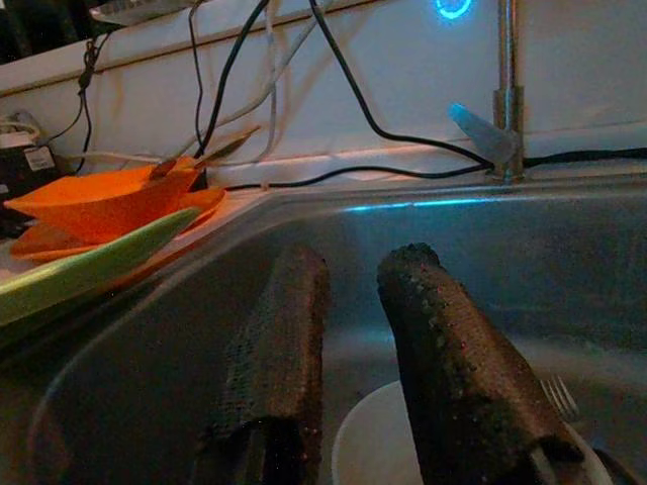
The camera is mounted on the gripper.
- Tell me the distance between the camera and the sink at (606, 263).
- approximately 36 centimetres
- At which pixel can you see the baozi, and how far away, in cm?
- no baozi in this image
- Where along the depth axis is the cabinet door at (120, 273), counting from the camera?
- not in the image
